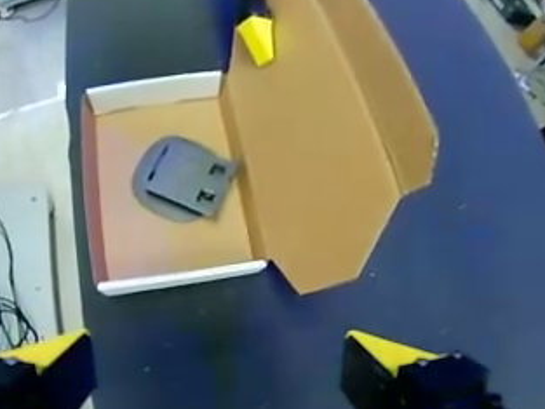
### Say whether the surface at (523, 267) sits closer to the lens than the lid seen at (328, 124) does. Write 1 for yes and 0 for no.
0

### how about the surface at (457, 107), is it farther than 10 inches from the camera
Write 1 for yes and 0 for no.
1

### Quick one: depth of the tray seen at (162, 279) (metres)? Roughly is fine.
About 0.28 metres.

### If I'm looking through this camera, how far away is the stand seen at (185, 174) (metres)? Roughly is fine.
Depth: 0.33 metres.

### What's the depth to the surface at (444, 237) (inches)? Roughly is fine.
Somewhere near 15 inches.

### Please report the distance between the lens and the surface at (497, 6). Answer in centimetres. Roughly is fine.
Estimated at 188 centimetres.

